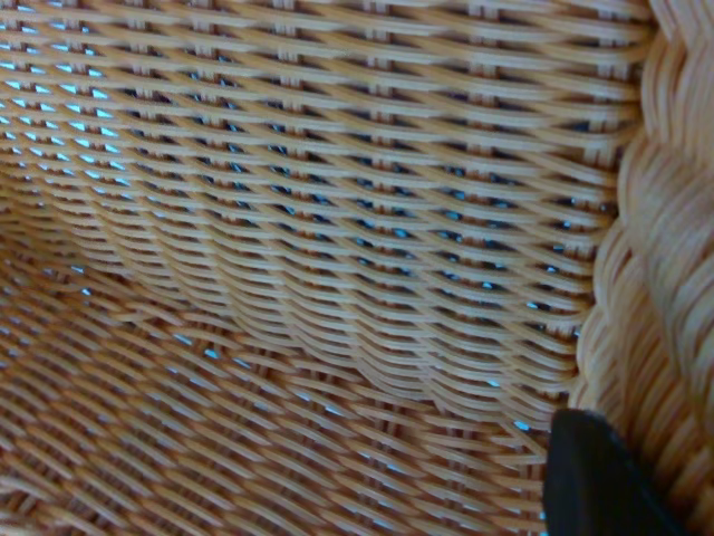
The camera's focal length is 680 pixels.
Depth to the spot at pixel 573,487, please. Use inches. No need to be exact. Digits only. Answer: 4
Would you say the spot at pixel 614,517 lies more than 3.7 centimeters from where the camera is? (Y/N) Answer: Y.
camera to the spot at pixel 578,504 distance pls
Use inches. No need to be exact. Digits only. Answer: 4
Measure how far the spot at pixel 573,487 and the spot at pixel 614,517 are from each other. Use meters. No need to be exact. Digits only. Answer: 0.01
